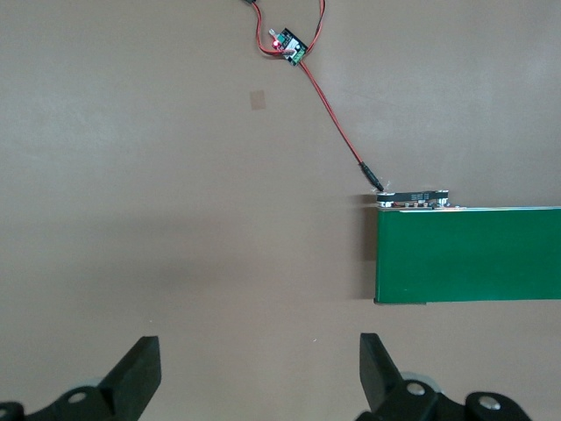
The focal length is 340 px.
Prompt: How far away from the viewer does the spot at x=202, y=61 sit? (Unit: centimeters) Just the number.
Response: 54.4

Prompt: Along the viewing direction, how far away is the spot at x=509, y=252? (Unit: centimeters) Just the number.
Response: 52.3

Prompt: i need the depth for the spot at x=438, y=272
(Unit: centimeters) Just the number.
Response: 53.0

Prompt: Need depth of the spot at x=253, y=208 from the camera. (Unit: centimeters) Just the number.
Response: 58.5

Prompt: If I'm looking through this camera, how far away is the spot at x=201, y=84? (Unit: centimeters) Just the number.
Response: 55.0

Prompt: Where along the depth axis is the spot at x=428, y=295, counting from the camera? (Unit: centimeters) Just the number.
Response: 53.6

Prompt: How far is the spot at x=211, y=210 away from the spot at x=201, y=84? (Unit: centimeters) Just the number.
Response: 20.7

